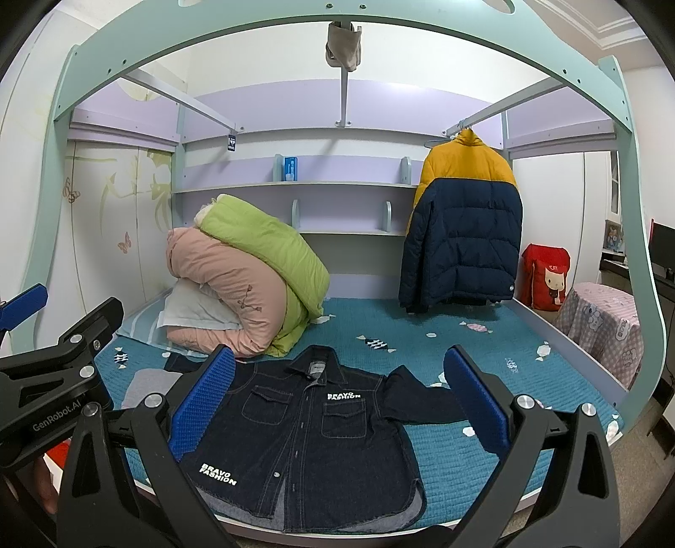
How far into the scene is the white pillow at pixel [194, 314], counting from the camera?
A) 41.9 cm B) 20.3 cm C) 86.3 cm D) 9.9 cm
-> C) 86.3 cm
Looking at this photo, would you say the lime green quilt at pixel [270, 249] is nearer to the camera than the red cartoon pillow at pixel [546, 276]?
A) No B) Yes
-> B) Yes
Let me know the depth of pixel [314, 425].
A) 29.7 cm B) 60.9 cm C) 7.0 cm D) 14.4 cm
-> B) 60.9 cm
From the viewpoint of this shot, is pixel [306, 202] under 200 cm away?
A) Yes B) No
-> A) Yes
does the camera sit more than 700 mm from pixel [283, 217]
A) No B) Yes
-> B) Yes
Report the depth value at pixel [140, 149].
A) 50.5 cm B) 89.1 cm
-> B) 89.1 cm
